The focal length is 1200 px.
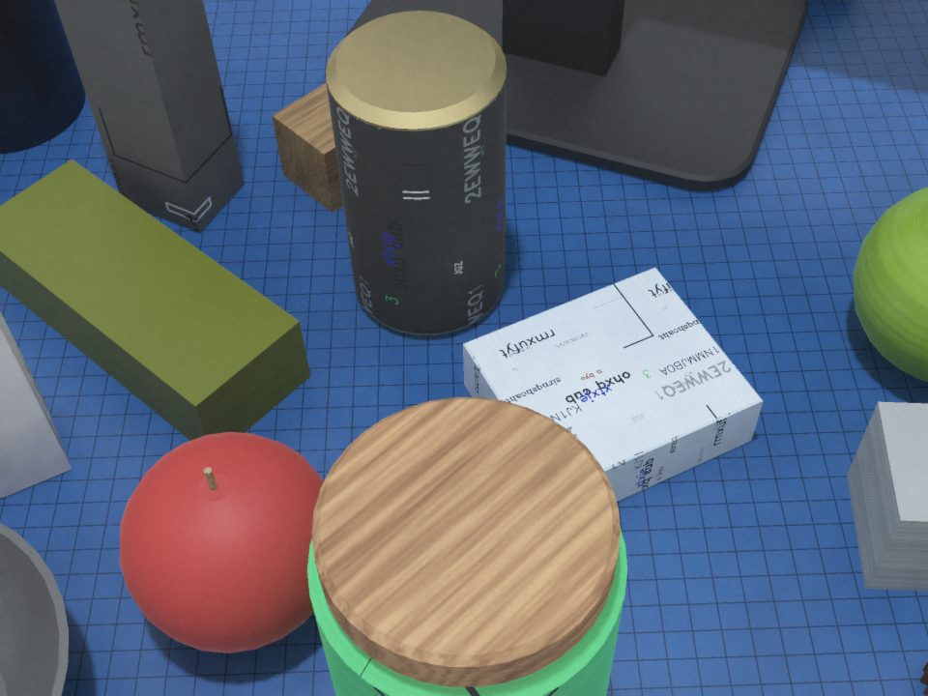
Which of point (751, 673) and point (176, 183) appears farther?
point (176, 183)

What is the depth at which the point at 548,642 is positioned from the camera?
0.880 feet

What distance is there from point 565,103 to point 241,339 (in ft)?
0.710

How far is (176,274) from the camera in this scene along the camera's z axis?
489 millimetres

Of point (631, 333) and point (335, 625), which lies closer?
point (335, 625)

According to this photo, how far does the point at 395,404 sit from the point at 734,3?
0.997 ft

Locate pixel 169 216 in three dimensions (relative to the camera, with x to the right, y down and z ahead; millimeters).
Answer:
(-136, -61, 555)

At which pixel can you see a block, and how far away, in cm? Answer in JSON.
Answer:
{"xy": [148, 304], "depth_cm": 47.9}

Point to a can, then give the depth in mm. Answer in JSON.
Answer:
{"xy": [421, 167], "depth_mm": 433}

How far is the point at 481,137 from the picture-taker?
0.435 m

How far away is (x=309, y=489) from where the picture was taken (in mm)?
400

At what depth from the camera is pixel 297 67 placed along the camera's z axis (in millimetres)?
627

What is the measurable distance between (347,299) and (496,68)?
138mm

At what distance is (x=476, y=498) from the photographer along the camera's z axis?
29.0 cm

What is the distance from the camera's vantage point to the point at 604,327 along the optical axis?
1.566 feet

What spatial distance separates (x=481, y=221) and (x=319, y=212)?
11.9 centimetres

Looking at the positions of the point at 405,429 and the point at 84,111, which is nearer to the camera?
the point at 405,429

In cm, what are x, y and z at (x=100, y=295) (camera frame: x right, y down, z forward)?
(-14.6, -2.1, 48.3)

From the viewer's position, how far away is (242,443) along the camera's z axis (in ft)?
1.325
